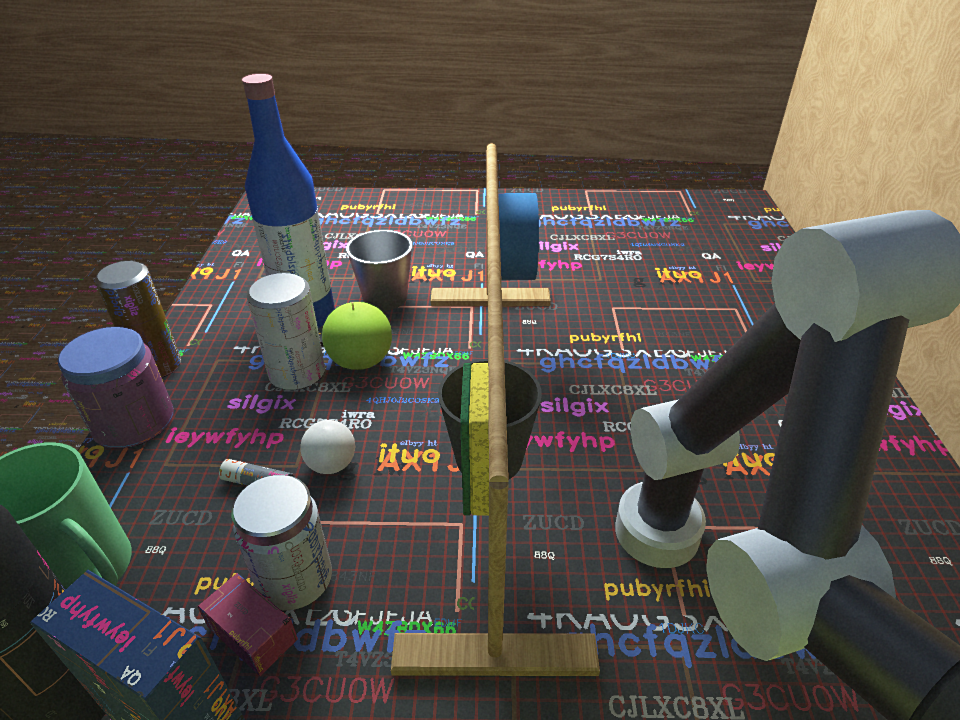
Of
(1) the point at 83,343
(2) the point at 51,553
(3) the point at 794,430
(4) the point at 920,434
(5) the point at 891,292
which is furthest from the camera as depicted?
(4) the point at 920,434

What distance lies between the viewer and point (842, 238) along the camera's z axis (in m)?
0.303

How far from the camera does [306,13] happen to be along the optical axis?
2871 millimetres

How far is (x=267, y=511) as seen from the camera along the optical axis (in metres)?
0.510

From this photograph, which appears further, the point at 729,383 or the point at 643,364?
the point at 643,364

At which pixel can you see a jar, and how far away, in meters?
(282, 541), 0.503 meters

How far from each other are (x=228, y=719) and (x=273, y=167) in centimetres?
54.2

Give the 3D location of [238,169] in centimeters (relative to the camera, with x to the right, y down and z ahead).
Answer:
(-109.5, -86.3, 303.4)

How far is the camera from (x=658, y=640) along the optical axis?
540mm

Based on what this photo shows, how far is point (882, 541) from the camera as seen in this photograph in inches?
24.10

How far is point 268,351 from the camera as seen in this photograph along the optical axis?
2.412 feet

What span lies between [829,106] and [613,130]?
2199mm

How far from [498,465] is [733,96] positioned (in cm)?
296.8

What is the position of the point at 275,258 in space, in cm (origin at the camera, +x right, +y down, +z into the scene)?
(-24.2, -12.0, 79.2)

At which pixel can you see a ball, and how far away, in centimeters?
(327, 447), 64.2 centimeters

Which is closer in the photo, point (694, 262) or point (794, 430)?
point (794, 430)

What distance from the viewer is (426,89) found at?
3017 millimetres

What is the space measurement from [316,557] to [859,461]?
1.311 ft

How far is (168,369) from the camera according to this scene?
2.578 ft
